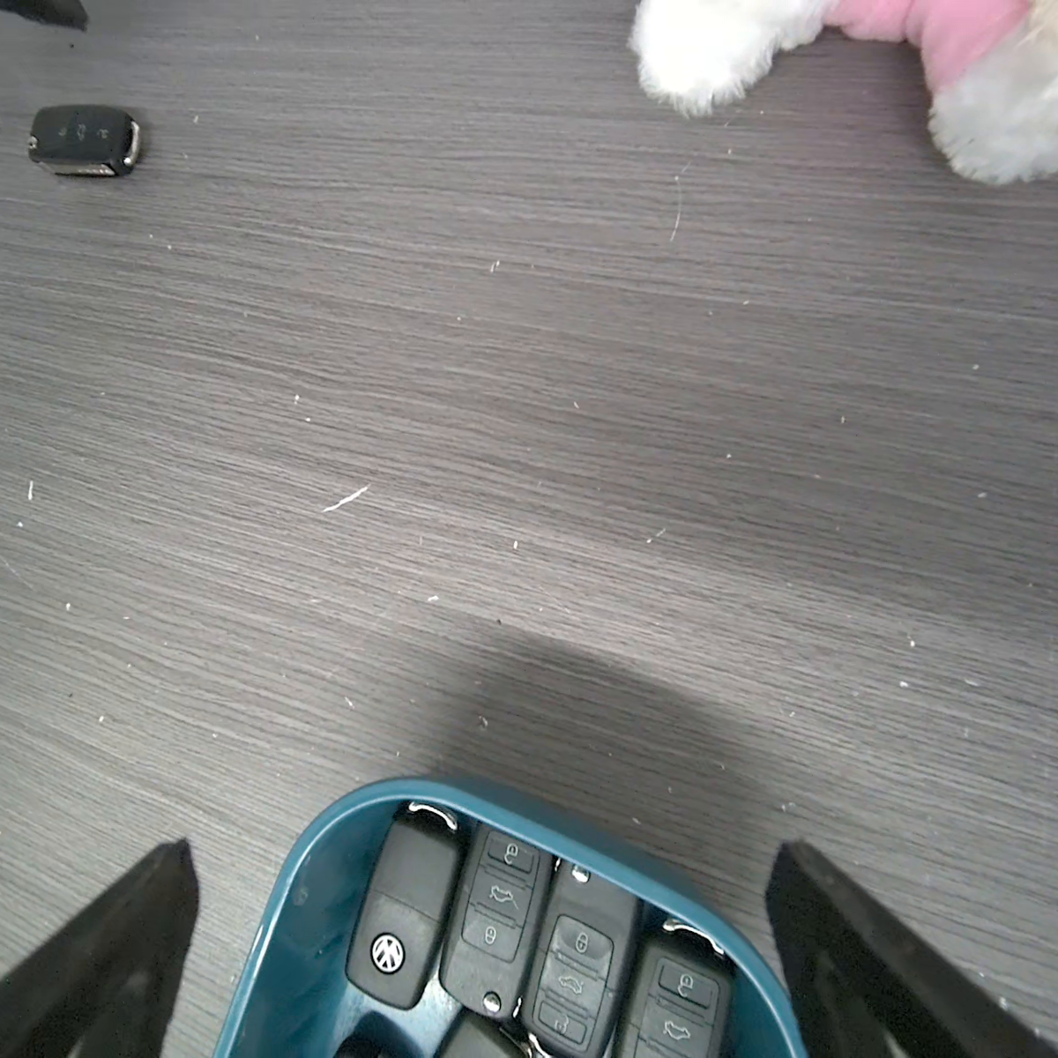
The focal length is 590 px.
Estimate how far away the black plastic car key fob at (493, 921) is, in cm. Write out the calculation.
Real size ≈ 3.1 cm
Edges: (452, 911), (536, 932)
Size in the image = √((536 − 452)² + (932 − 911)²) = 87 px
Depth = focal length × real size ÷ size in the image = 590 × 3.1 ÷ 87 = 21.0 cm
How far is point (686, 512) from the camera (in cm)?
24.2
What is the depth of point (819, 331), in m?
0.240
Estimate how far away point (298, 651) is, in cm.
27.5
